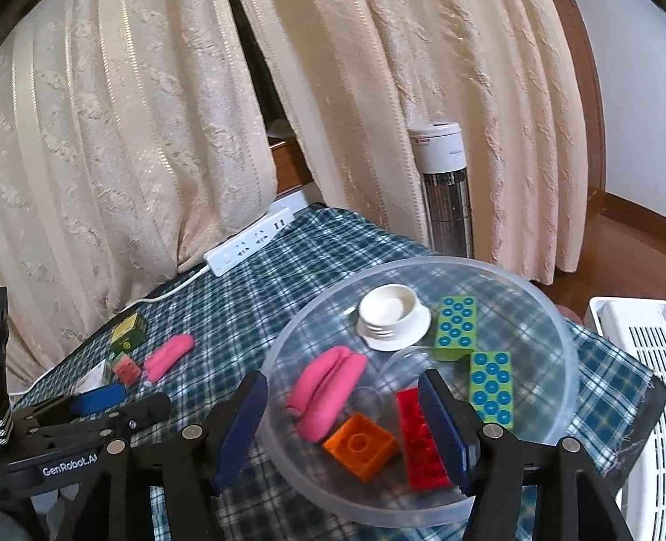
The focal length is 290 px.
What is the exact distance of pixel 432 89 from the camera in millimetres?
635

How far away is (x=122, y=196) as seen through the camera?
1.281 feet

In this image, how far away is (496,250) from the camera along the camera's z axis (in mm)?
802

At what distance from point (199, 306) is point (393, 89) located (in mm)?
491

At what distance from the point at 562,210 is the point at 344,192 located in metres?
1.028

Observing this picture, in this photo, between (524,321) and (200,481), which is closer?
(200,481)

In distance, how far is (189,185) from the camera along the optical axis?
504 mm

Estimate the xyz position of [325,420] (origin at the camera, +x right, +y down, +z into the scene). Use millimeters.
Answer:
(-6, 95, 165)

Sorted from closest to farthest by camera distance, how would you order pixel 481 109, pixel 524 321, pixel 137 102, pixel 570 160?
pixel 524 321 → pixel 137 102 → pixel 481 109 → pixel 570 160

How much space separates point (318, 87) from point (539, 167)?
851 mm

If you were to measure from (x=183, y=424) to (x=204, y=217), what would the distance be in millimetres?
427

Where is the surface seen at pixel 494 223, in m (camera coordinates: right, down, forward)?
(0.480, -0.152, 0.756)

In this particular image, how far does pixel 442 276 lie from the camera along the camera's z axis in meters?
0.267

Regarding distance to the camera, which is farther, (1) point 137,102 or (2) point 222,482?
(1) point 137,102

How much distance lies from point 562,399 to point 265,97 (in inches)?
26.86

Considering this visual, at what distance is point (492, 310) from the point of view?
0.720ft

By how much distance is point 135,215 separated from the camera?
41.8cm

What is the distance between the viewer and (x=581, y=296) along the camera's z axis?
3.210 ft

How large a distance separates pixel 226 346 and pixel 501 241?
823mm

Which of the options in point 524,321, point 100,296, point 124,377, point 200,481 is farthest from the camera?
point 100,296

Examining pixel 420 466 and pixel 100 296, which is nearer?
pixel 420 466

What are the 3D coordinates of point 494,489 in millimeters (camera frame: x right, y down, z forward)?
(38, 50, 44)

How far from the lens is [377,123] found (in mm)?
474
